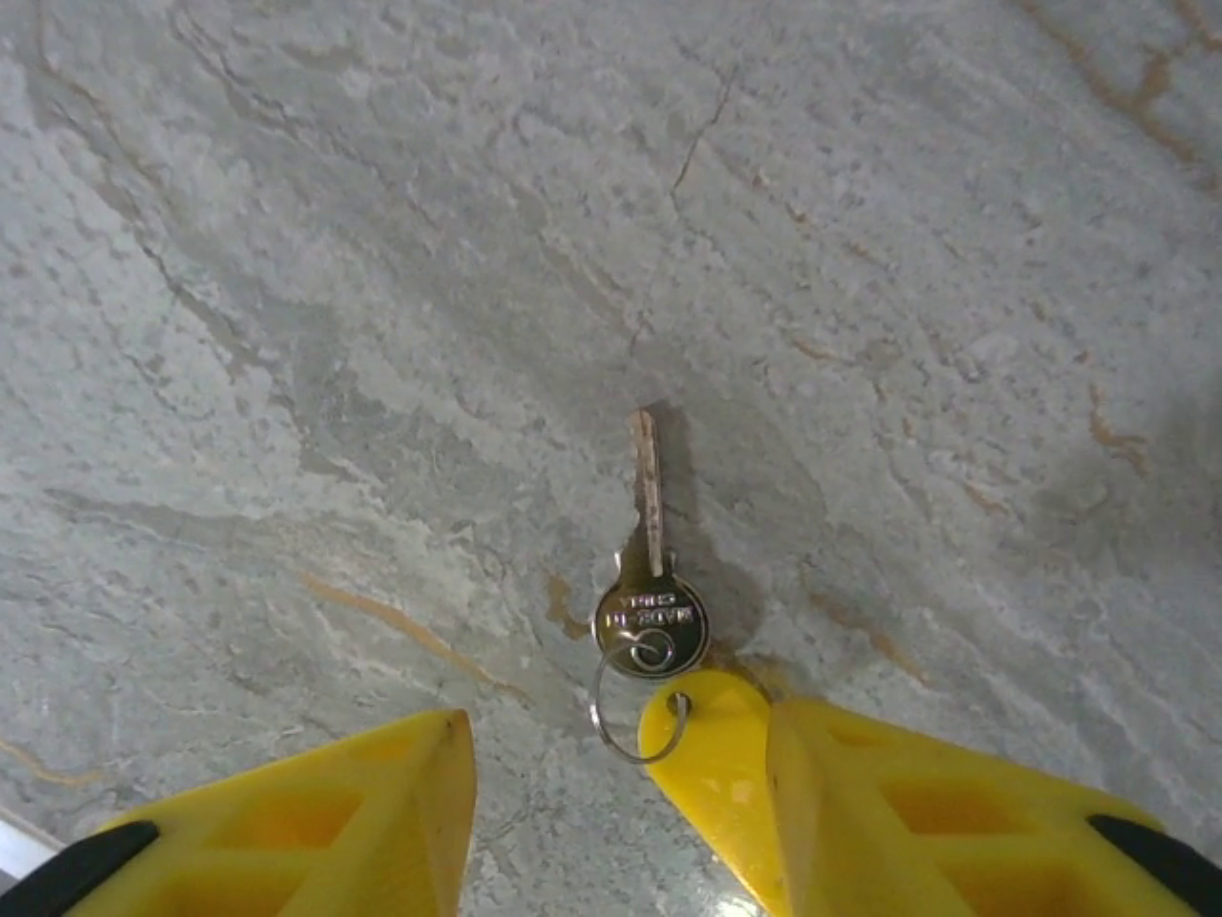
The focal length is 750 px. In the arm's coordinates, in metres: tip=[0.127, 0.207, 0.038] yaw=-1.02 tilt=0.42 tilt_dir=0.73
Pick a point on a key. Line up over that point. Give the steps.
Key: pixel (652, 619)
Spot straight below the gripper: (633, 679)
Error right in the image ≈ 0.004 m
Error up in the image ≈ 0.010 m
Image right, in the arm's axes = (cos(yaw), sin(yaw)) = (cos(-1.02), sin(-1.02)) = (0.523, -0.852)
Image up, in the arm's axes = (-sin(yaw), cos(yaw)) = (0.852, 0.523)
Move = error right * image right + error up * image up = 0.004 * (0.523, -0.852) + 0.010 * (0.852, 0.523) = (0.011, 0.002) m
Target = tip + move = (0.127, 0.207) + (0.011, 0.002) = (0.138, 0.209) m
Length of the move = sqrt(0.011^2 + 0.002^2) = 0.011 m
Lined up to begin with (within 0.02 m)? 0.011 < 0.02, so yes
